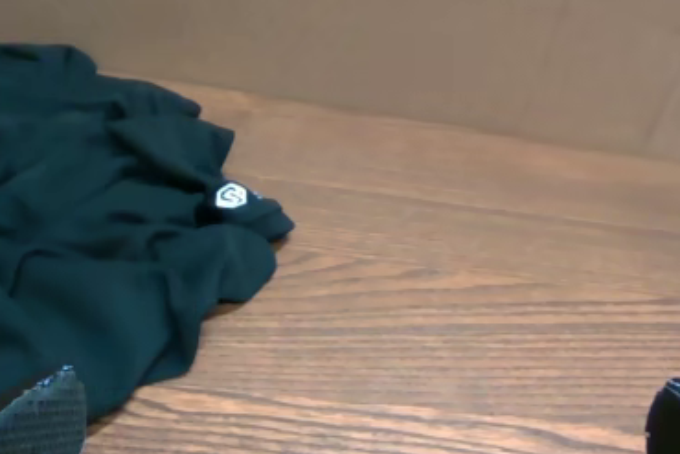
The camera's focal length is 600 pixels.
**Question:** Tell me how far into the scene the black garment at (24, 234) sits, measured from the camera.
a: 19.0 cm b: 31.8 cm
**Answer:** b

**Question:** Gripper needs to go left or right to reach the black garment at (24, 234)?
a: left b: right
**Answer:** a

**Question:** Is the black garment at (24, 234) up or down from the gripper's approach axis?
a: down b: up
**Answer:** a

